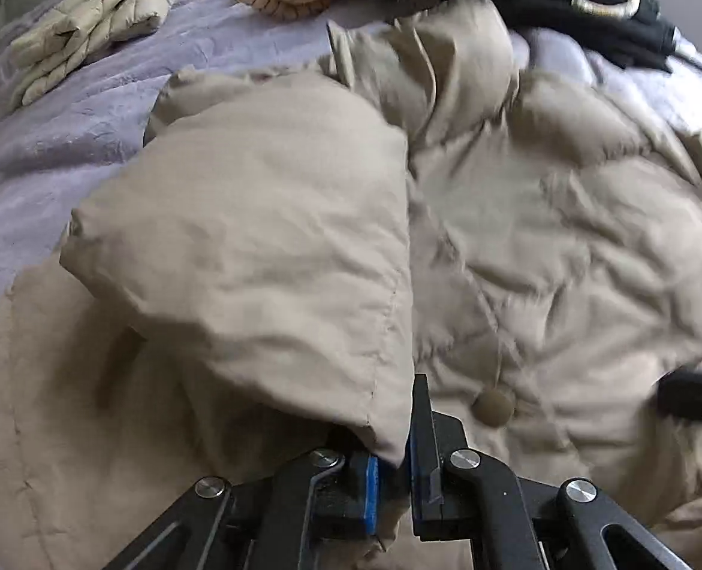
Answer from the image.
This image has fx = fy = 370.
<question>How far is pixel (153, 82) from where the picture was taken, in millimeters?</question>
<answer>292 mm</answer>
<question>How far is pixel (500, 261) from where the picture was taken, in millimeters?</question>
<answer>152 mm</answer>
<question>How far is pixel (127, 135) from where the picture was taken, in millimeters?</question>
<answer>252 mm</answer>
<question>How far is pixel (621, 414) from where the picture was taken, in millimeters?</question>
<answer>109 mm</answer>
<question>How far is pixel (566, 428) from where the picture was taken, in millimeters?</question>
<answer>111 mm</answer>
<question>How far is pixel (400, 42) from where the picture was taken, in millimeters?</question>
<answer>167 mm</answer>
